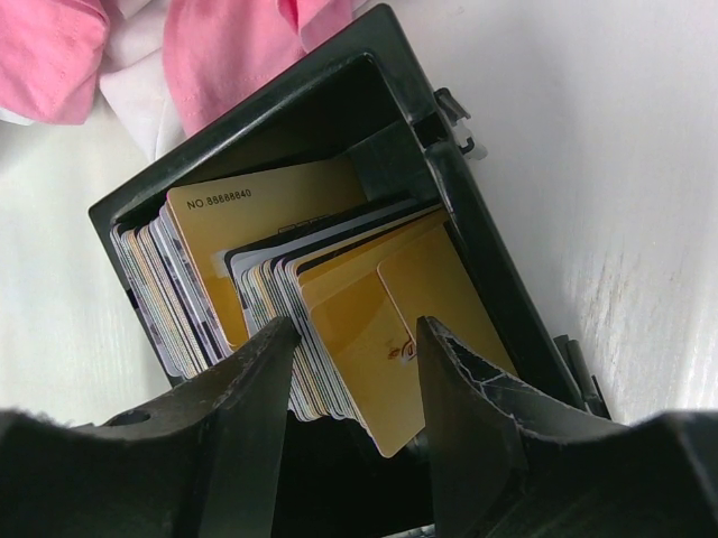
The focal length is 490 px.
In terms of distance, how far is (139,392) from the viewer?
0.277 meters

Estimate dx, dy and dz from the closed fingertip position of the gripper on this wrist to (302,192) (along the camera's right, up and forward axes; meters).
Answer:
(-0.020, 0.047, 0.038)

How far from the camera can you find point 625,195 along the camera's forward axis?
0.596 feet

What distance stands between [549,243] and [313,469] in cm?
12.7

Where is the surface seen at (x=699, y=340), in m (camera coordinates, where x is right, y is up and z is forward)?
(0.129, -0.027, 0.182)

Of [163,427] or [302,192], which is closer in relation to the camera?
[163,427]

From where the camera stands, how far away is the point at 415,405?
0.148 m

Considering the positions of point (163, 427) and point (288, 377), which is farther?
point (288, 377)

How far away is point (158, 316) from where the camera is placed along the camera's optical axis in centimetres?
15.9

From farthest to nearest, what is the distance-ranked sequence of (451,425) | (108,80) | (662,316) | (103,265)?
(103,265) > (108,80) > (662,316) > (451,425)

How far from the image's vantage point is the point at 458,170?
5.03 inches

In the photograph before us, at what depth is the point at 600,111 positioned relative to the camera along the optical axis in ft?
0.588

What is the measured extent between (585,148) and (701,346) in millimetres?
87

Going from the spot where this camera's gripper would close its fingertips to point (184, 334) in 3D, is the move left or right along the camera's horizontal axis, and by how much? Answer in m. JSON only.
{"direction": "left", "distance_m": 0.055}

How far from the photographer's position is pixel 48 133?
0.264m

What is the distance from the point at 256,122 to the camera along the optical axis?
14.0 cm

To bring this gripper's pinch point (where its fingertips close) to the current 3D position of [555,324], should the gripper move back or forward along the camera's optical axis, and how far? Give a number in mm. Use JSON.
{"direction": "forward", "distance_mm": 49}

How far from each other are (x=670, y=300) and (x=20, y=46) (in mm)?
285

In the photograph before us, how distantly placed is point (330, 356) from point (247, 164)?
0.240ft

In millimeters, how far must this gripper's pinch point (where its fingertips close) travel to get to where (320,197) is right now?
65

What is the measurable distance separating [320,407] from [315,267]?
0.043 m

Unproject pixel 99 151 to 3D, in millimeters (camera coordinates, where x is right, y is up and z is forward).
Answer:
(-137, 62, 255)

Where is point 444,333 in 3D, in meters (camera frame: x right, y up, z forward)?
(0.022, -0.017, 0.125)

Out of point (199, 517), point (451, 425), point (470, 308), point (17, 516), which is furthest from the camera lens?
point (470, 308)

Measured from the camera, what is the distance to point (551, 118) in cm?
18.5

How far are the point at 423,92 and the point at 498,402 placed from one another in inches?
3.22
